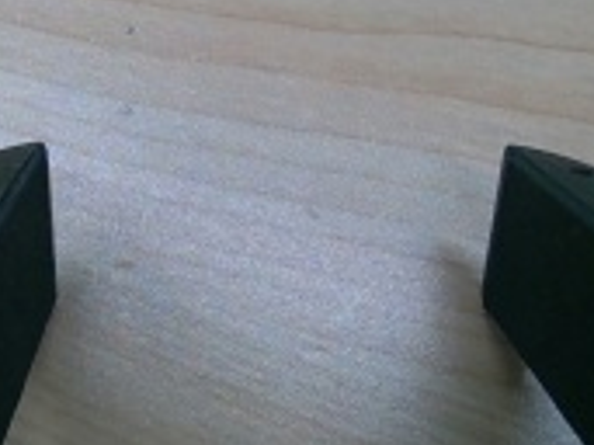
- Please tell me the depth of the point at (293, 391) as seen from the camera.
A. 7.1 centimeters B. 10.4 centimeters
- B. 10.4 centimeters
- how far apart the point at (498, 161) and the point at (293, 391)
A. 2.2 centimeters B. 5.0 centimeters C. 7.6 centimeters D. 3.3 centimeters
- B. 5.0 centimeters
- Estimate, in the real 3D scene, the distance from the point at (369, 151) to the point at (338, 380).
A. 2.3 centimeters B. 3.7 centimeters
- B. 3.7 centimeters
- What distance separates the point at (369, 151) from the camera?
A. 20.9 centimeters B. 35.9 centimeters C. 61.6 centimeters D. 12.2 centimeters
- D. 12.2 centimeters
